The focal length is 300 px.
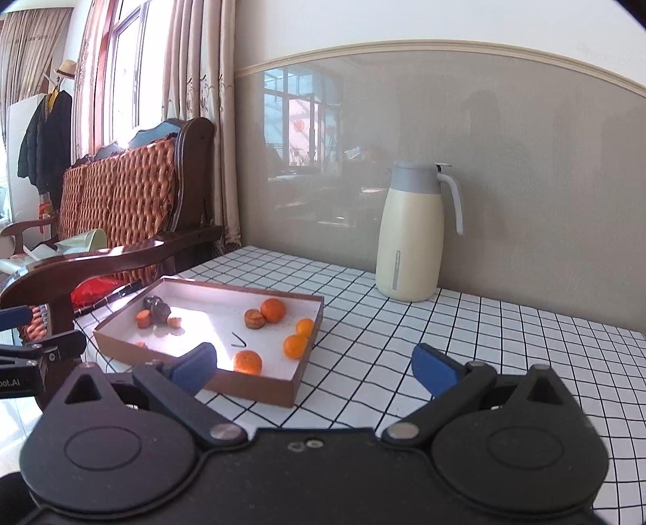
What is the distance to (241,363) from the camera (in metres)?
0.357

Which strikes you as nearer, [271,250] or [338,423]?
[338,423]

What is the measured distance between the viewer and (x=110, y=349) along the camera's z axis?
36.8 cm

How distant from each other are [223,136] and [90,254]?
50.2 centimetres

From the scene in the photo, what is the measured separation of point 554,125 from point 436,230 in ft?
1.193

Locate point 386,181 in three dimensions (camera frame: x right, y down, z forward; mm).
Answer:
(163, -214, 657)

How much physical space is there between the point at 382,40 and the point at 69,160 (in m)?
2.239

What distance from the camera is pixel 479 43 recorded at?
0.427 metres

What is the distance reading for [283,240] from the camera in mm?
866

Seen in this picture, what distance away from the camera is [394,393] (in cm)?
35.1

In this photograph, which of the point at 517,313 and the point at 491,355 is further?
the point at 517,313

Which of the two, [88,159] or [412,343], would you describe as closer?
[412,343]

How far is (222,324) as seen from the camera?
48.9 cm

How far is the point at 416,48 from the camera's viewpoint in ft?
1.659

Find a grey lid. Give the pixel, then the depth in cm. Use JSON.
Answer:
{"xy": [414, 179], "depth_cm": 50.2}

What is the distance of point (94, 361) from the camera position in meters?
0.371

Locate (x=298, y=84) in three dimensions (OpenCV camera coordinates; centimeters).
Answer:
(-4.5, -50.0, 68.2)

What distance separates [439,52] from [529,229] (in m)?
0.432

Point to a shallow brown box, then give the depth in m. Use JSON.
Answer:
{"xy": [259, 390], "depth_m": 0.325}
